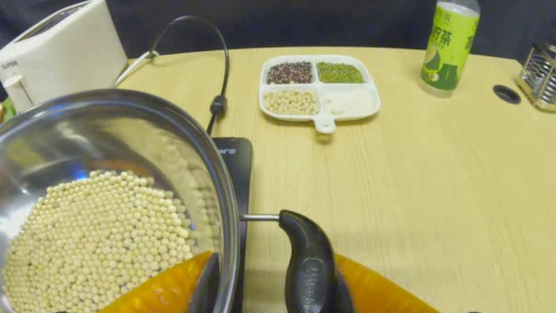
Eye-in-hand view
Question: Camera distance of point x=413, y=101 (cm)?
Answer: 39.5

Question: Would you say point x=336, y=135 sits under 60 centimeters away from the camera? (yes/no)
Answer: yes

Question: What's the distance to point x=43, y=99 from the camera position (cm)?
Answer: 29.2

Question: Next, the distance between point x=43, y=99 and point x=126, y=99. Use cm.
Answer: 22.7

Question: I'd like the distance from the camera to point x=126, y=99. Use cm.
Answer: 18.6

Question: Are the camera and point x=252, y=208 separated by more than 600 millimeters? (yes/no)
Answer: no

